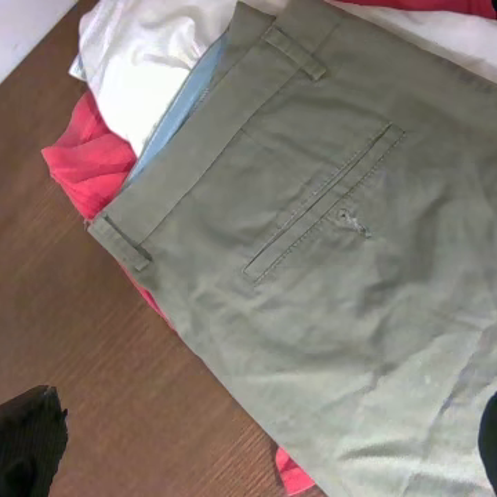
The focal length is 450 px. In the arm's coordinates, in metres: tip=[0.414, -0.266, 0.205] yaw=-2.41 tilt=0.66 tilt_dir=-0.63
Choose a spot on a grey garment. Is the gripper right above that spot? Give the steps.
Grey garment: at (403, 254)
Going straight down, the gripper lands at: (319, 367)
Offset right in the picture ≈ 0.051 m
Offset up in the picture ≈ 0.066 m
Picture right, in the arm's axes = (cos(yaw), sin(yaw)) = (cos(-2.41), sin(-2.41)) = (-0.744, -0.668)
Picture up, in the arm's axes = (-sin(yaw), cos(yaw)) = (0.668, -0.744)
Move = offset right · picture right + offset up · picture up = 0.051 · (-0.744, -0.668) + 0.066 · (0.668, -0.744) = (0.006, -0.083) m
Goal = tip + move = (0.414, -0.266) + (0.006, -0.083) = (0.420, -0.349) m
Distance to move = √(0.006² + (-0.083)²) = 0.083 m
Lined up (within 0.02 m)? 0.083 ≥ 0.02, so no
